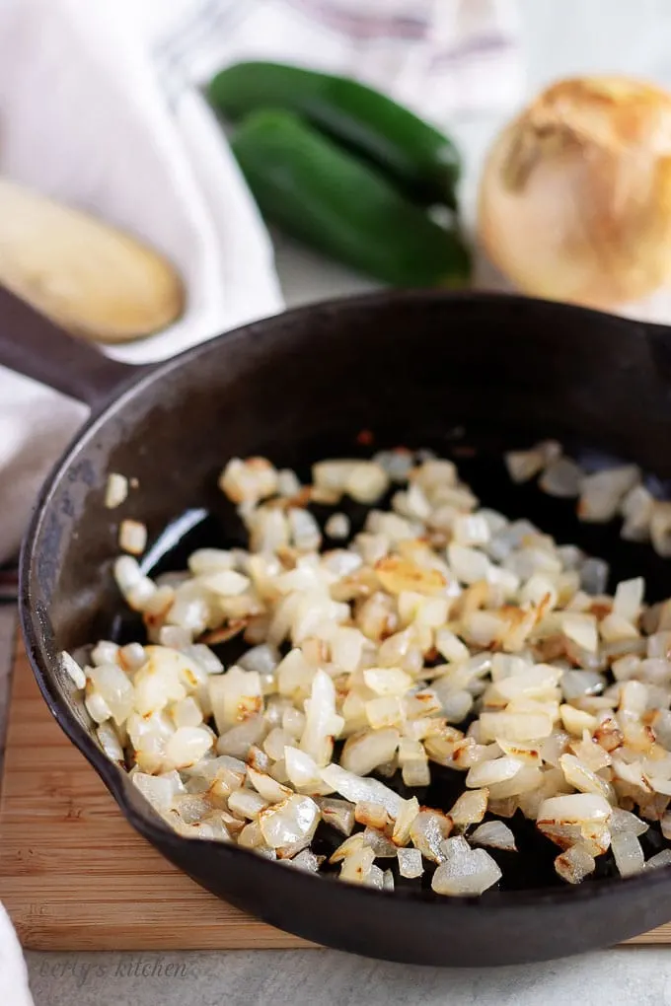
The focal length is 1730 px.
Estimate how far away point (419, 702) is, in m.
0.459
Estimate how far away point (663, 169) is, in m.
0.541
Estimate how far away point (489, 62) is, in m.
0.674
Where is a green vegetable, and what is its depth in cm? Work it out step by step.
Pixel: (347, 122)
Edge pixels: (222, 70), (458, 171)
Span in the image = sqrt((458 - 222)^2 + (171 - 70)^2) = 257 px
True span ≈ 9.3 cm
Distance from the camera = focal length * true span / span in the image = 1730 * 9.3 / 257 = 62.6 cm
